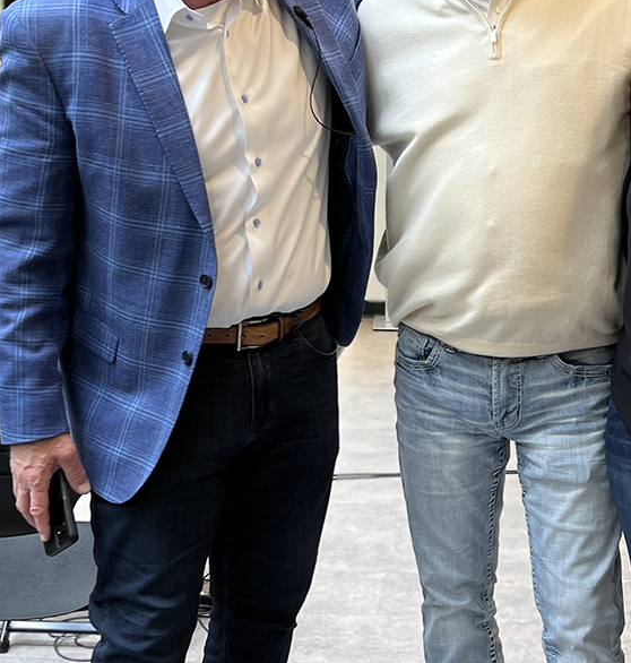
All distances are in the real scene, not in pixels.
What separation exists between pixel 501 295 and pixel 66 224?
24.9 inches

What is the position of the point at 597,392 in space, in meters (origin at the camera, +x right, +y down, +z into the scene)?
(0.44, 0.09, 1.82)

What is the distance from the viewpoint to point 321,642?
3.15 m

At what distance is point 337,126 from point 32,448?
69cm

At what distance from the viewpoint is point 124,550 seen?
1819mm

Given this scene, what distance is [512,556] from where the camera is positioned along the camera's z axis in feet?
12.4

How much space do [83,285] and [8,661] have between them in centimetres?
166

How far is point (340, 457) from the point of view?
4.94m

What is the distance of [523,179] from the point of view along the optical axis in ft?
5.78

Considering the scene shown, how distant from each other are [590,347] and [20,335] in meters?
0.84

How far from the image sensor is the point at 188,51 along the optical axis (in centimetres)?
179

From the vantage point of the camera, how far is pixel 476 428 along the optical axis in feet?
6.20

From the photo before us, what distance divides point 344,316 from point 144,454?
466 mm

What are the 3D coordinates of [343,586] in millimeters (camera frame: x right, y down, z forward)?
(83, 762, 3543)

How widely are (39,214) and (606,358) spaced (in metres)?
0.86

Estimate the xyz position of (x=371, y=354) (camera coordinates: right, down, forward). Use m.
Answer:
(0.32, 0.13, 6.81)

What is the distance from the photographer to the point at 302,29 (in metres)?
1.89

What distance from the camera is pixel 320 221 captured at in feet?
6.29
